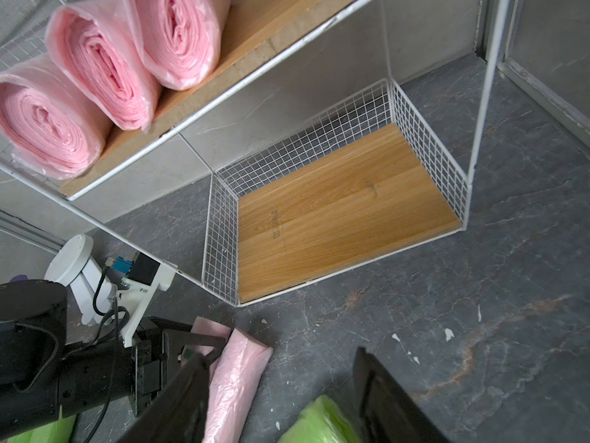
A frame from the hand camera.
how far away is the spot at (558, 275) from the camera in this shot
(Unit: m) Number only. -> 0.234
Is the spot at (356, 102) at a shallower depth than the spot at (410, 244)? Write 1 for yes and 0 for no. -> 0
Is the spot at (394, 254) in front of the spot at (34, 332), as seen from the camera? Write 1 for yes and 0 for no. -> 0
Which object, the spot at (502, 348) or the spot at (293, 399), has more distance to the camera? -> spot at (293, 399)
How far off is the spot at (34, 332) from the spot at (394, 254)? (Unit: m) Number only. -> 0.344
